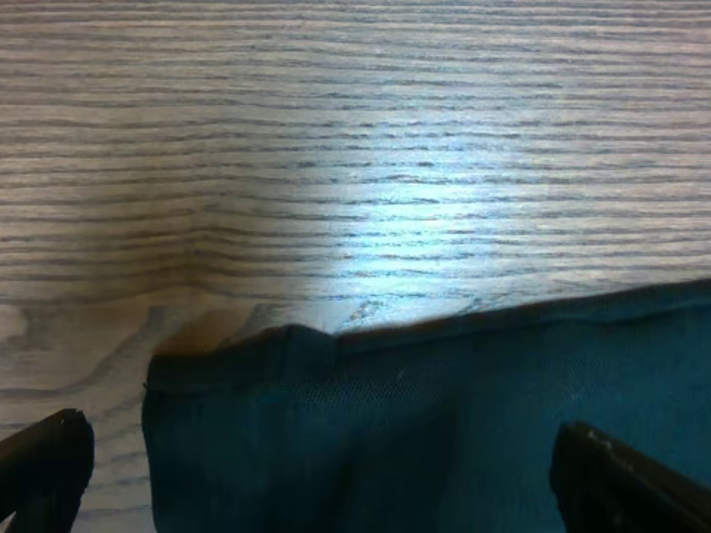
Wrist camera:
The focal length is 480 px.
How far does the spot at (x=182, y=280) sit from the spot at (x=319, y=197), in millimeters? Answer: 47 mm.
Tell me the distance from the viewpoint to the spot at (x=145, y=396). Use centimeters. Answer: 13.6 cm.
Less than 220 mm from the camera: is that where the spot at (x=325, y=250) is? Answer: Yep.
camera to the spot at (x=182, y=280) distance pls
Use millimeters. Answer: 137 mm.
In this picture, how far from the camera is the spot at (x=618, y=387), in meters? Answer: 0.153 m.
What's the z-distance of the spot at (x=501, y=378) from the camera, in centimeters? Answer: 14.9 cm.
